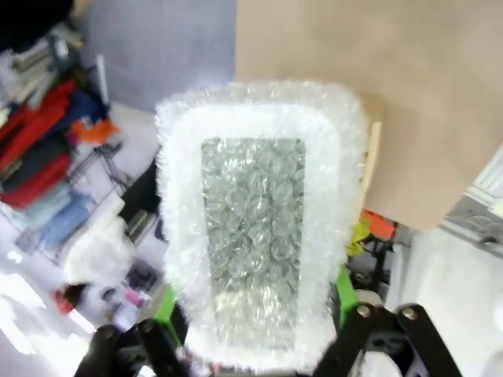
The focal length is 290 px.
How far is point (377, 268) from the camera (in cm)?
191.1
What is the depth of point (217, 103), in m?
0.10
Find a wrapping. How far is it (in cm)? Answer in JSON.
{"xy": [261, 159], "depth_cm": 9.9}
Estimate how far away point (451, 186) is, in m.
0.55
